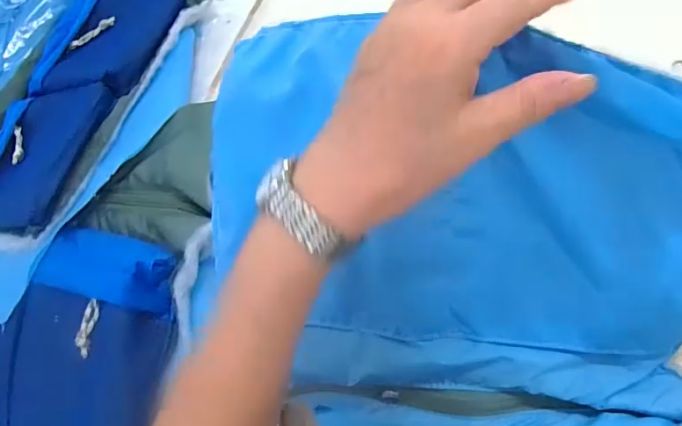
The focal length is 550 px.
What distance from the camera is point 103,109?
1.531 feet

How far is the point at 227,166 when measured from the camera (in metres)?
0.336

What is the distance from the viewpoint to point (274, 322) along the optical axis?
22.8 centimetres

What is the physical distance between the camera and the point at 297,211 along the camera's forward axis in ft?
0.697

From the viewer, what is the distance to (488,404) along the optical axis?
1.080 feet

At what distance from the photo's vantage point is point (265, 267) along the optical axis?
216 millimetres

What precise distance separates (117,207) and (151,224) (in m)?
0.045

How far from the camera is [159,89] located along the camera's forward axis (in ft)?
1.610

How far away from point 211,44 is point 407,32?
38.9cm

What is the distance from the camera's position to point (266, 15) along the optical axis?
22.30 inches

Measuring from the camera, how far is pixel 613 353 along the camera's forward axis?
11.55 inches

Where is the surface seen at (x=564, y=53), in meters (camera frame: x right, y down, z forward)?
(0.096, -0.076, 0.226)

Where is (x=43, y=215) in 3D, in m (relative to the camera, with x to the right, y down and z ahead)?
(-0.257, -0.010, 0.414)

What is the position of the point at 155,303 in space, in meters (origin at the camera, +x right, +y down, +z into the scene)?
(-0.146, 0.062, 0.398)
